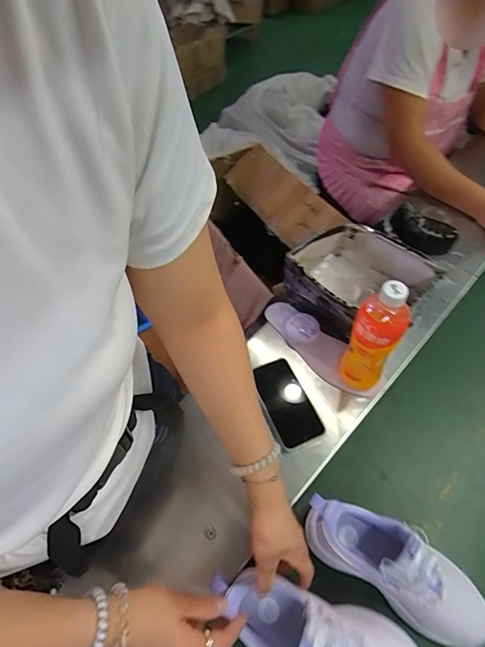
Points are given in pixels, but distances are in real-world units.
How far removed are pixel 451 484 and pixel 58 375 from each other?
58.6cm

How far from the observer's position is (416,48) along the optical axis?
32.48 inches

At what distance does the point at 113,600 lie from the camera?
35.9cm

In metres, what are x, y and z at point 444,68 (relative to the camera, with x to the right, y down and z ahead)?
(0.500, -0.632, 0.947)

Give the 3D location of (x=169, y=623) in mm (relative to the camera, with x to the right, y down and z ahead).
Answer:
(-70, 287, 366)

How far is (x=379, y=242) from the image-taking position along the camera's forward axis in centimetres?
67.5

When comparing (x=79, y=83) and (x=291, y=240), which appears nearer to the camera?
(x=79, y=83)

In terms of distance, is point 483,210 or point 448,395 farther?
point 483,210

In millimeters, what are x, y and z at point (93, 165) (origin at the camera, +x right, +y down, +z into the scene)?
(-69, -73, 177)

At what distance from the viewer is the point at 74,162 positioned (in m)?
0.171

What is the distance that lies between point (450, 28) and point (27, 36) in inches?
53.57

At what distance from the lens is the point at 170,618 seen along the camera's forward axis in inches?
14.51

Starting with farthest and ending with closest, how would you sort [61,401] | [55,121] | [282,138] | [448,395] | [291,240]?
[282,138] → [291,240] → [448,395] → [61,401] → [55,121]

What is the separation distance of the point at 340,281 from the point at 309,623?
52.3 cm

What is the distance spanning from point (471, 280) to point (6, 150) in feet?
2.620

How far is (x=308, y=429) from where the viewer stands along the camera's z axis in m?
0.583

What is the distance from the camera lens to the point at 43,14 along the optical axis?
14.6cm

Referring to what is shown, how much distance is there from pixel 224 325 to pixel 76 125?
237mm

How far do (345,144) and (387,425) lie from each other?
0.817m

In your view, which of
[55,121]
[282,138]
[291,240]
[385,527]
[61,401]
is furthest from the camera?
[282,138]

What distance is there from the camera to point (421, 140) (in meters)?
0.878

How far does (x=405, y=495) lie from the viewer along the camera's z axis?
1.860 feet

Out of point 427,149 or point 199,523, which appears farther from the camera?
point 427,149
